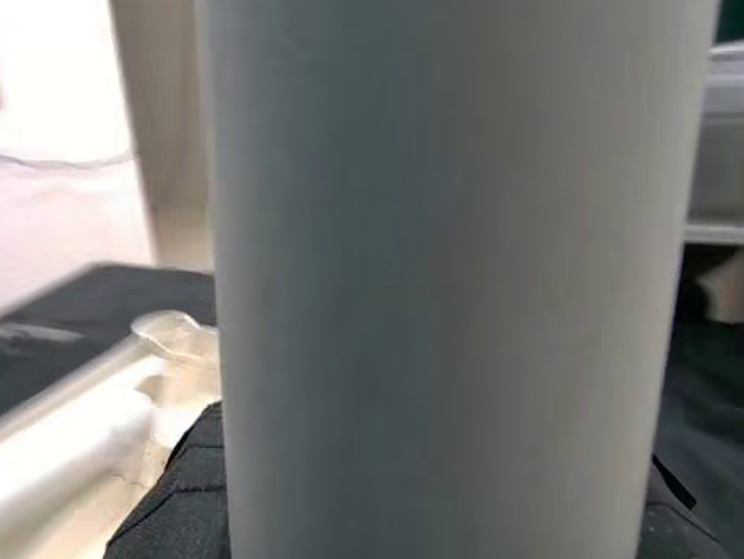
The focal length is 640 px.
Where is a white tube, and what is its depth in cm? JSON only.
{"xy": [452, 134], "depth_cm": 4.3}
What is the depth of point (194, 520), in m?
0.07
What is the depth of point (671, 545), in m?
0.07
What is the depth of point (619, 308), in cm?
5.0
